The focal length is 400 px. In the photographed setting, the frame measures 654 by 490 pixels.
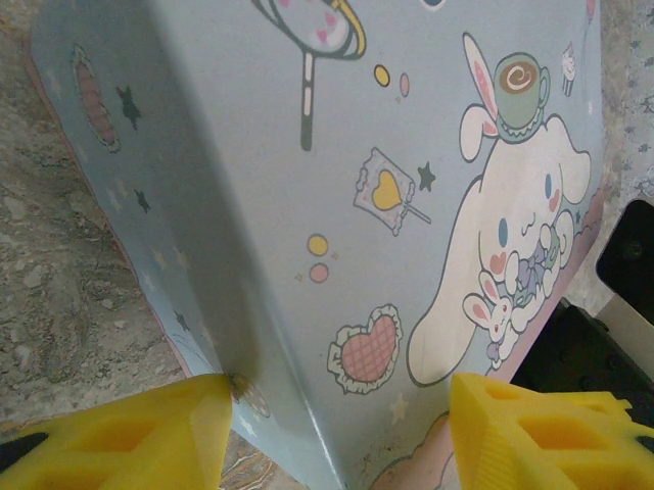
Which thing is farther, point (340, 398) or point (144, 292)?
point (144, 292)

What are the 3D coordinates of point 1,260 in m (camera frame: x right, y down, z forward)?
(-0.077, 0.004, 0.092)

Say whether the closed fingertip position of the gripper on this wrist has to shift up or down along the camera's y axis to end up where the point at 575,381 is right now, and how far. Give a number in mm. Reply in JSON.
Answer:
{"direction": "down", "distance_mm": 24}

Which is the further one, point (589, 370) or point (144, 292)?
point (589, 370)

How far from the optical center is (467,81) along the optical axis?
86 mm

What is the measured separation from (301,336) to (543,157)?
9.8 cm

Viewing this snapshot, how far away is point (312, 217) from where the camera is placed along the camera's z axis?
61 mm

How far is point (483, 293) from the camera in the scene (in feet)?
0.329

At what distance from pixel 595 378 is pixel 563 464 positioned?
137 millimetres

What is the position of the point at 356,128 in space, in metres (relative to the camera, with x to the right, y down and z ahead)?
(0.004, -0.019, 0.065)

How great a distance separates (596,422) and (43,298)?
4.77 inches

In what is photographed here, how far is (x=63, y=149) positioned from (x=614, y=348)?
0.205 meters

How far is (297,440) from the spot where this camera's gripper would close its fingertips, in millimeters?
19

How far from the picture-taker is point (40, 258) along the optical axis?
97mm

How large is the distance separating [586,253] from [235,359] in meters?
0.146

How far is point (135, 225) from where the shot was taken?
0.294ft

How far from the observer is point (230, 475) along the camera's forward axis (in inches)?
5.54

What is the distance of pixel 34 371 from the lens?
0.322 feet

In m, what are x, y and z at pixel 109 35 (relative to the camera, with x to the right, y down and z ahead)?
(-0.032, -0.031, 0.058)

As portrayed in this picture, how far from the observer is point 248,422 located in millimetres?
95

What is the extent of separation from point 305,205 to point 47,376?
0.289 ft

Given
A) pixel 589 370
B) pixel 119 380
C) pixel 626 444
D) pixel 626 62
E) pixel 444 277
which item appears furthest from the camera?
pixel 626 62

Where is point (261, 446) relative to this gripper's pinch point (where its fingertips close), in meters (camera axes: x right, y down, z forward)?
(-0.019, 0.014, 0.004)

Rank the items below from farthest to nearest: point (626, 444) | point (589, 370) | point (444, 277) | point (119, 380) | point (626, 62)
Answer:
point (626, 62)
point (589, 370)
point (119, 380)
point (444, 277)
point (626, 444)

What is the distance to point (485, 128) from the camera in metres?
0.093

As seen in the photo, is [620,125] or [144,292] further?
[620,125]

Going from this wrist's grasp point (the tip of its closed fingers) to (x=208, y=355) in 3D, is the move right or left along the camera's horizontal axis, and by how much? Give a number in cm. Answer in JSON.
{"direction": "left", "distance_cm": 3.0}
